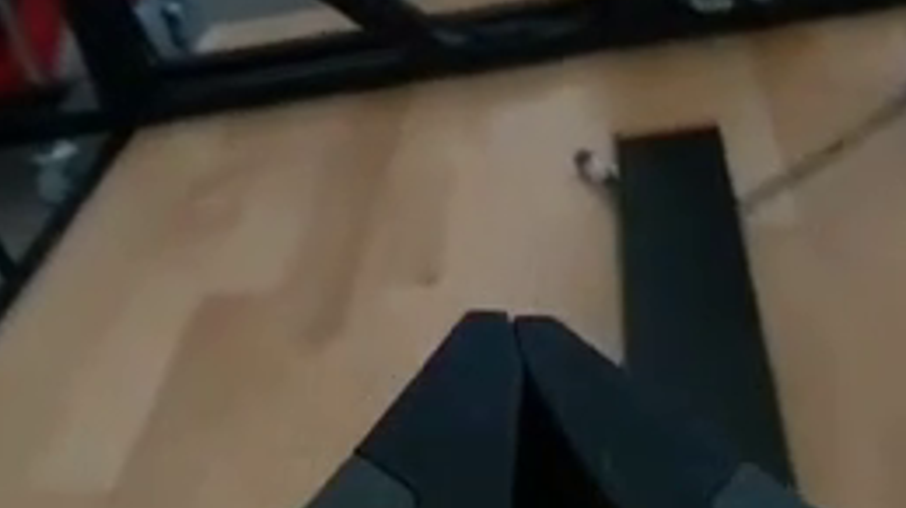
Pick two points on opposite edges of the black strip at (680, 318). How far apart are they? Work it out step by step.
Physical span ≈ 5.0 cm
Opposite edges: (623, 331), (757, 303)
Span in the image = √((757 − 623)² + (331 − 303)²) = 137 px
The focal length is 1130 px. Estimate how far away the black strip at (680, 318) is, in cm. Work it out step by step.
Distance = focal length × physical span / span in the image = 1130 × 5.0 / 137 = 41.2 cm
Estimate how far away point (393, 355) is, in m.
0.518
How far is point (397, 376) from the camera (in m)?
0.505
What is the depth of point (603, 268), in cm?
54.2
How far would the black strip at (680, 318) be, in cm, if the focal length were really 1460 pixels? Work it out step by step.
Distance = focal length × physical span / span in the image = 1460 × 5.0 / 137 = 53.3 cm
